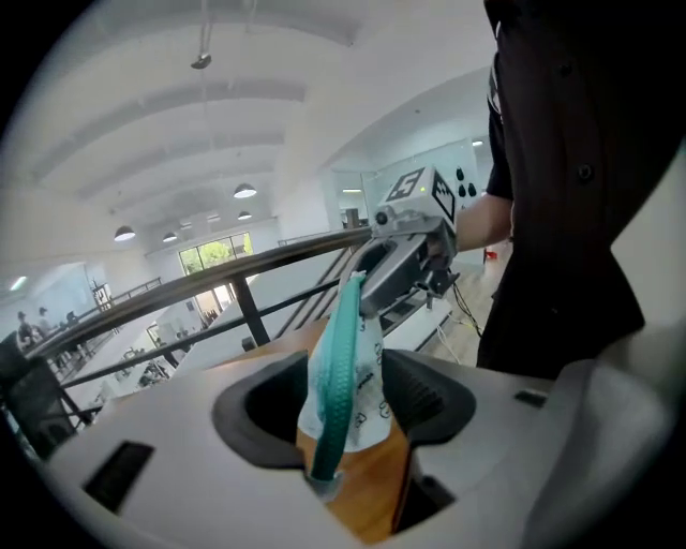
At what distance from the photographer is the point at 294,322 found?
87.90 inches

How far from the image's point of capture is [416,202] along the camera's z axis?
0.160 metres

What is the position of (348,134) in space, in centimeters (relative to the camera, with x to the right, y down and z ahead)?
(8.8, -187.4, 178.5)

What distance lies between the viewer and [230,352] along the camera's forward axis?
175.6cm

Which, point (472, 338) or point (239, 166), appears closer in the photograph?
point (472, 338)

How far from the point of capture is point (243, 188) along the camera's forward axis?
2.967 metres

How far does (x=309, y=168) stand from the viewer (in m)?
2.920

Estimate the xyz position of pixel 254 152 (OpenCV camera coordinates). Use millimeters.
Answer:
(-2290, -3139, 3322)

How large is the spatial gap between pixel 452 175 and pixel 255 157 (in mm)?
4826

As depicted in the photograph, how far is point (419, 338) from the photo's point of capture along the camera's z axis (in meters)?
1.230

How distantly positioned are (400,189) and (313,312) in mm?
2355

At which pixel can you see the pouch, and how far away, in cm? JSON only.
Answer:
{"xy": [348, 360], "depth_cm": 10.1}

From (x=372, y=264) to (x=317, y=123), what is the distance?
3.343 meters

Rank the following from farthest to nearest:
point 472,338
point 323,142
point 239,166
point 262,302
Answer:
1. point 239,166
2. point 323,142
3. point 262,302
4. point 472,338

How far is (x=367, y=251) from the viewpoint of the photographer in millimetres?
203

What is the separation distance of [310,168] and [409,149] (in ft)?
7.502

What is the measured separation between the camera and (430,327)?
1303mm

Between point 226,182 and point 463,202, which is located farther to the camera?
point 226,182
